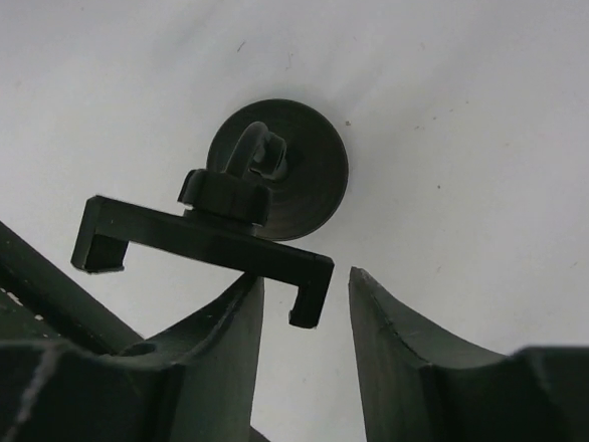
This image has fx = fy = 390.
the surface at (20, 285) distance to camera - 0.33 m
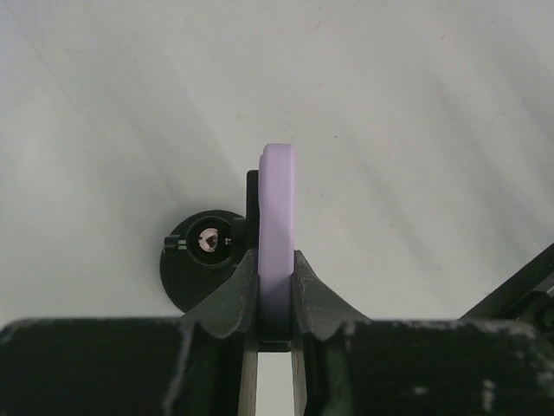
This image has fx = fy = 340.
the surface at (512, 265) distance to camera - 0.42 m
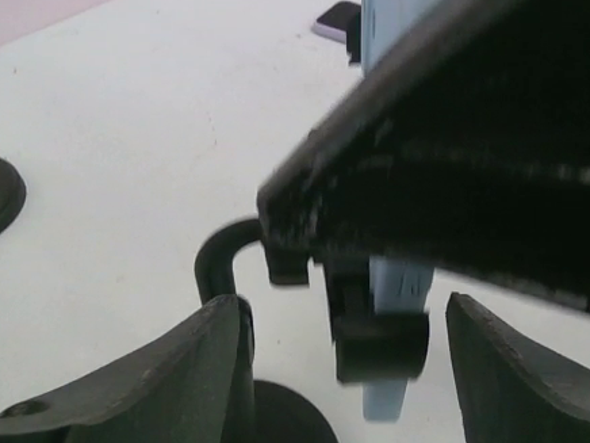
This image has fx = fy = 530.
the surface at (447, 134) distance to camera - 0.08 m
